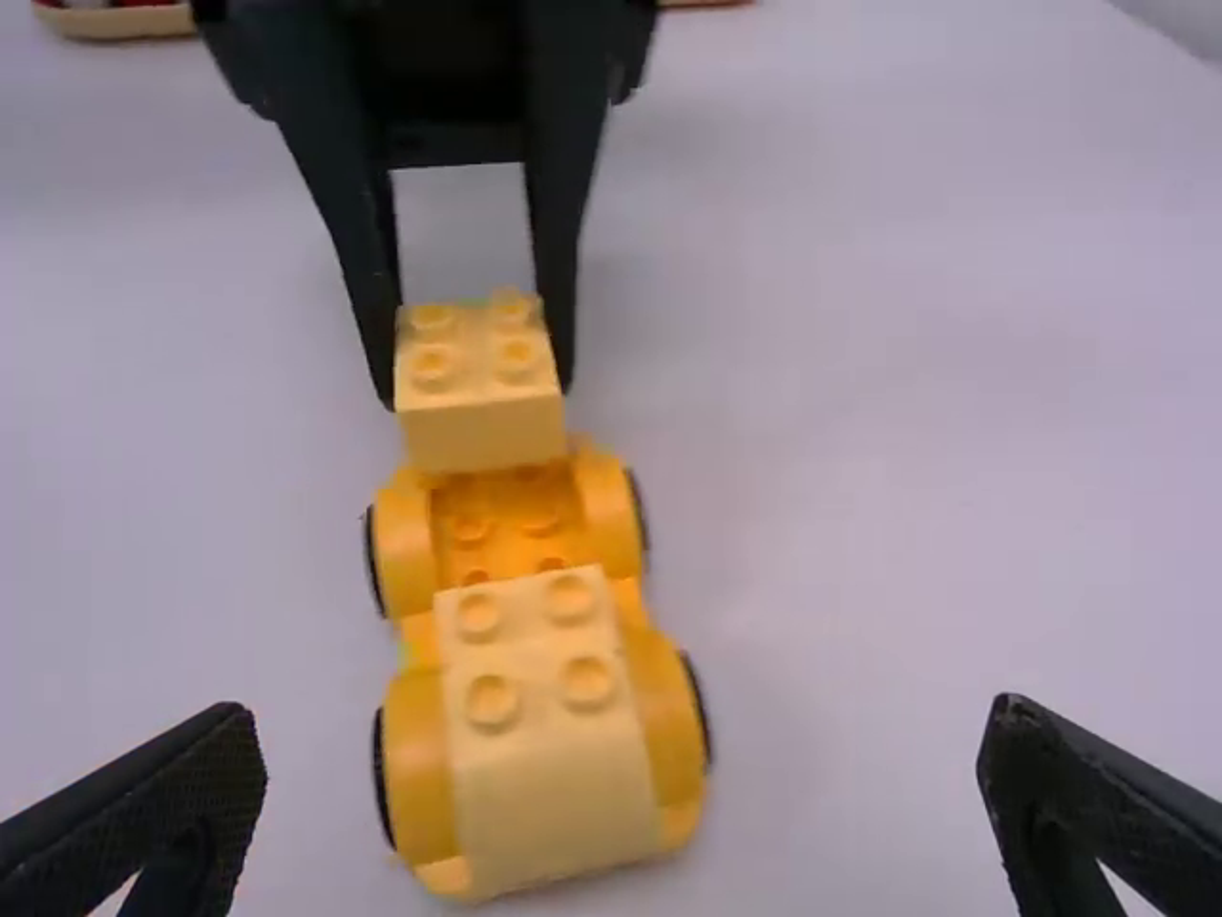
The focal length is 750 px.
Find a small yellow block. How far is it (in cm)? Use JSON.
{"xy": [478, 386], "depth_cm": 14.6}
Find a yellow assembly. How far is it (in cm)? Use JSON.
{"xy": [541, 730], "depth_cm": 12.3}
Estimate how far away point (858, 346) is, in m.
0.24
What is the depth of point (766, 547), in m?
0.19
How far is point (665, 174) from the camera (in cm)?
30.0
